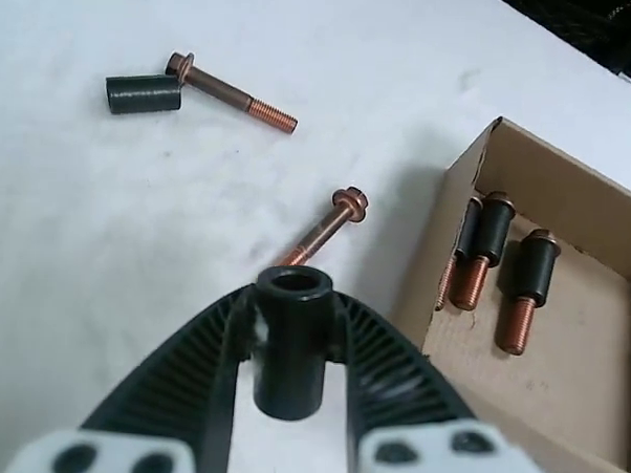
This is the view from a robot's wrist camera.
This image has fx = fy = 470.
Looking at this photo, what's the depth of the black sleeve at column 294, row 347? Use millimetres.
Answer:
117mm
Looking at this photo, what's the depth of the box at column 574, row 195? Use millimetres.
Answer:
261mm
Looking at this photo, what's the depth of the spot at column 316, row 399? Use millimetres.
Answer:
127mm
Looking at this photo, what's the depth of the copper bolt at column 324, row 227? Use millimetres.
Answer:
238mm
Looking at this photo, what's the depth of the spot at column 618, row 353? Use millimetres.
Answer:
260mm
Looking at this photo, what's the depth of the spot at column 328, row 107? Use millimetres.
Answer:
287mm
